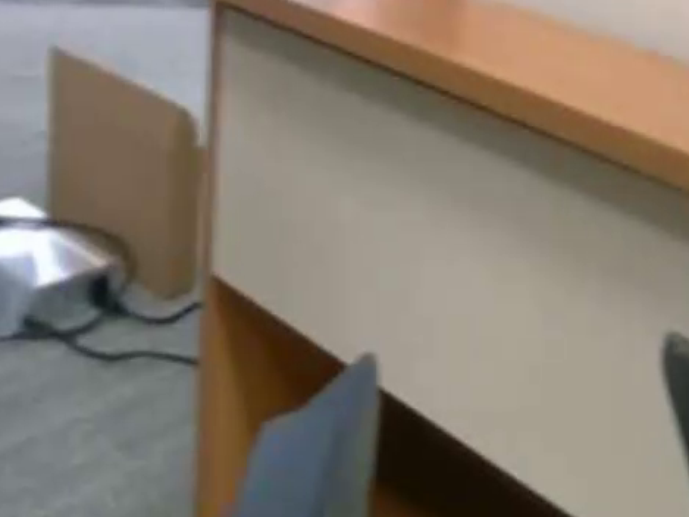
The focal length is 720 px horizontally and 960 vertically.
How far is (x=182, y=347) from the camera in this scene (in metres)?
1.052

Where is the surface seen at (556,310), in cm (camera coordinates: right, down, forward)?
(11.3, 2.1, 37.0)

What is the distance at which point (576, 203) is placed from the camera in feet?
1.145

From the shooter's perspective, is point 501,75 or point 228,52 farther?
point 228,52

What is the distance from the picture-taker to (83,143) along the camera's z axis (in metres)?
1.227

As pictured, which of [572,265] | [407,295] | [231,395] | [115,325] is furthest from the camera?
[115,325]

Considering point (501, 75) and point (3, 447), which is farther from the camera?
point (3, 447)

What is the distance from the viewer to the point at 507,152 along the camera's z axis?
37.1 cm

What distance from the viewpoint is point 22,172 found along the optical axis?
1.529m

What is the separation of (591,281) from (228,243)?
0.915ft

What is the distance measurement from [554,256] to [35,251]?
915 mm

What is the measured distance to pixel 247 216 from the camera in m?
0.520

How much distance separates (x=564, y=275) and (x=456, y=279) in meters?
0.071

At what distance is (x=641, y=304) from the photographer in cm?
33.5

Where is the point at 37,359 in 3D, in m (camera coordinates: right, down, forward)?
(-0.384, 0.099, 0.987)

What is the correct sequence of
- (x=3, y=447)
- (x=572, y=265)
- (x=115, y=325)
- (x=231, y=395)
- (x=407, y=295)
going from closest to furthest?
(x=572, y=265) → (x=407, y=295) → (x=231, y=395) → (x=3, y=447) → (x=115, y=325)

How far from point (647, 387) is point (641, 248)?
54 millimetres

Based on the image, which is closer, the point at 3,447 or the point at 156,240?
the point at 3,447

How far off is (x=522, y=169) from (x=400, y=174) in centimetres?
8.2

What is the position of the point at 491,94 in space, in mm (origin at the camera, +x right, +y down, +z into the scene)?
(74, -61, 355)

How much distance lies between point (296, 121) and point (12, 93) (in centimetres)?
162.2

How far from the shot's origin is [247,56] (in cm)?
48.6

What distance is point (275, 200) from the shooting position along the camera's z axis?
499mm
